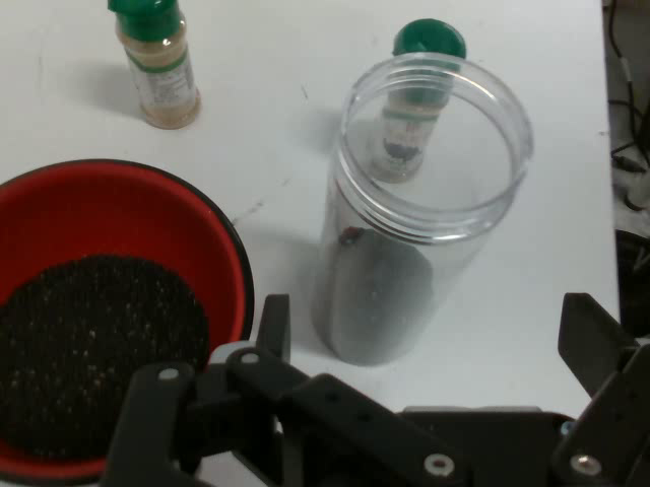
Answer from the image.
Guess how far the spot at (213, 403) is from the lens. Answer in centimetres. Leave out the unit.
12.6
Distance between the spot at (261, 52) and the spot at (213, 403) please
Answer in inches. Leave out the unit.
13.7
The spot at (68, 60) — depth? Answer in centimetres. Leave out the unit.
41.7
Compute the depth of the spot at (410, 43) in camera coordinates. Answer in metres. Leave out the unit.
0.309
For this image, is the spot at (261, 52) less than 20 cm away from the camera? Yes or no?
No
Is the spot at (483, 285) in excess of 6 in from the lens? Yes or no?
Yes
